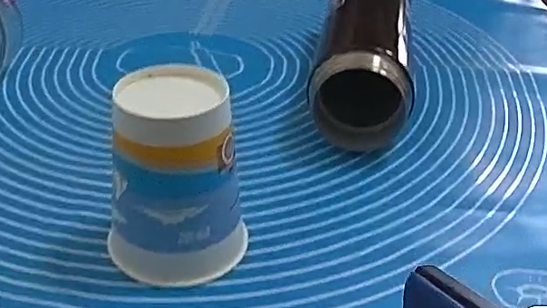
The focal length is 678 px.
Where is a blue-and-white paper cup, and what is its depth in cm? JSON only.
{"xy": [178, 183], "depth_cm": 28.7}
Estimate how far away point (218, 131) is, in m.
0.29
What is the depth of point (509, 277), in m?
0.30
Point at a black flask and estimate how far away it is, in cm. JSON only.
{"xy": [363, 60], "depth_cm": 37.9}
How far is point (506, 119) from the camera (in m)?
0.44
